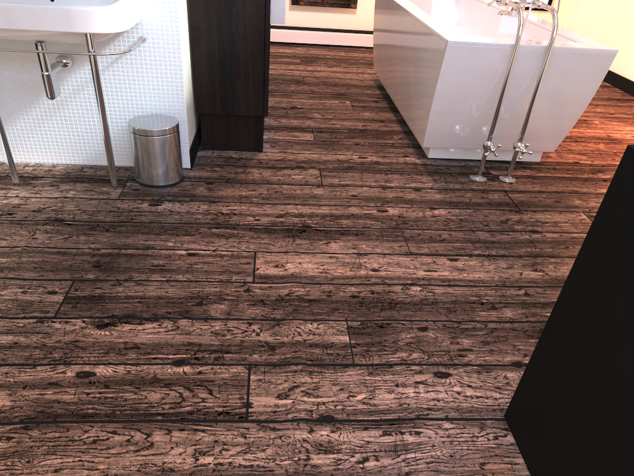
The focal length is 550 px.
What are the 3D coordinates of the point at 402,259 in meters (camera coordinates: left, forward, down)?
(-0.33, 2.11, 0.00)

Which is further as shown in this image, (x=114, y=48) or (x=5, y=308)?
(x=114, y=48)

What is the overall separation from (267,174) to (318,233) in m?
0.63

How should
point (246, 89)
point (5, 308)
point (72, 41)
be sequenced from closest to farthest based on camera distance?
point (5, 308) < point (72, 41) < point (246, 89)

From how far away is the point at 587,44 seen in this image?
2.60 m

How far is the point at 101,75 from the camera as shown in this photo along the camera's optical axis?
7.99ft

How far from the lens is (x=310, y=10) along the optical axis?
554 cm

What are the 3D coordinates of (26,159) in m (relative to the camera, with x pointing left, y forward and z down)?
(1.40, 2.64, -0.48)

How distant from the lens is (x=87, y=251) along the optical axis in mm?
2018

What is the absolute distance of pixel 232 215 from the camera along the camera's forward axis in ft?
7.64

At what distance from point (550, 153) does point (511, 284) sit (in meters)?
1.57

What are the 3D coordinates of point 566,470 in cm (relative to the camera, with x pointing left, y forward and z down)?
(-53, 118, 45)

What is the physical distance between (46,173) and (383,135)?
6.13 feet

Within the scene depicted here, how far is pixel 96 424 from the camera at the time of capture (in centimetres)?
137

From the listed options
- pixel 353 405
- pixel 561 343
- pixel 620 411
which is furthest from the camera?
pixel 353 405

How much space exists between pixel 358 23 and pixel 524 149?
3.56 metres

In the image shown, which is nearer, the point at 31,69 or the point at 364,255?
the point at 364,255

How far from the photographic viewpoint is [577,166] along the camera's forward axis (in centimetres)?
309

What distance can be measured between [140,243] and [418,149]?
1756 millimetres

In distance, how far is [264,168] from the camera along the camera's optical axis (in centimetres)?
277

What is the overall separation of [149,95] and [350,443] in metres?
1.86

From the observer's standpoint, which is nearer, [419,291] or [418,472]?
[418,472]

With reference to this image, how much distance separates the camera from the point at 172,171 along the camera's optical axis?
2.50 metres
